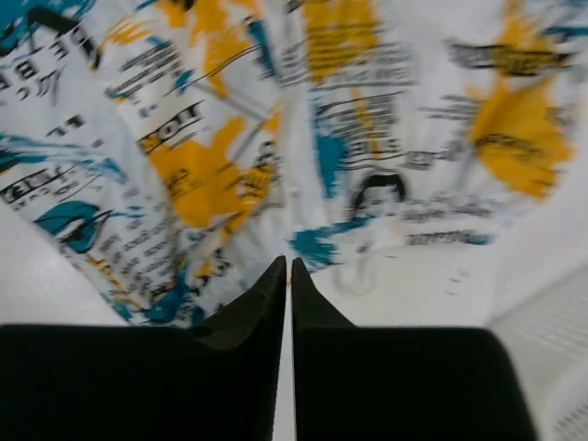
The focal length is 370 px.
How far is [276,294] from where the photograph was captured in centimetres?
10.5

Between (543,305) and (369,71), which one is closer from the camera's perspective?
(369,71)

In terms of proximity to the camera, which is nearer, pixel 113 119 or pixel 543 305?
pixel 113 119

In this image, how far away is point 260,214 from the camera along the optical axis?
268 millimetres

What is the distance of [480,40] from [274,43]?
0.170 m

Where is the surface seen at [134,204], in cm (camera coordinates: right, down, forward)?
(-10.4, -1.0, 24.0)

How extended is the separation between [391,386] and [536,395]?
1.075ft

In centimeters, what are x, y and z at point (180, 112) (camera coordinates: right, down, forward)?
(-7.2, -6.8, 23.2)

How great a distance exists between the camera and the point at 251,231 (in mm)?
271

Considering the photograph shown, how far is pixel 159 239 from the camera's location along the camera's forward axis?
0.826 ft

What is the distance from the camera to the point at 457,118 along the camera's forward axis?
11.69 inches

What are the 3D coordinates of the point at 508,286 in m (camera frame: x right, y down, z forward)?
(0.226, 0.069, 0.375)

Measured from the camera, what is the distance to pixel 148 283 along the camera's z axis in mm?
259

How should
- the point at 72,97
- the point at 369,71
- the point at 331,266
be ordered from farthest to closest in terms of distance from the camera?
the point at 331,266
the point at 369,71
the point at 72,97

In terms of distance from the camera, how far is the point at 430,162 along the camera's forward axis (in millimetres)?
301

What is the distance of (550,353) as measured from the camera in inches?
11.57

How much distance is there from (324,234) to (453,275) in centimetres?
14.8

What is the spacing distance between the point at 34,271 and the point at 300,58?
8.72 inches

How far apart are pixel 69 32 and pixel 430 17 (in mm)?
239

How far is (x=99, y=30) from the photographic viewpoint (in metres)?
0.207

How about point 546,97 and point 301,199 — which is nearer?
point 301,199

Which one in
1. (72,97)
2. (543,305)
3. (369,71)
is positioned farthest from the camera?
(543,305)

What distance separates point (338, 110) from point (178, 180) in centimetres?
12.3
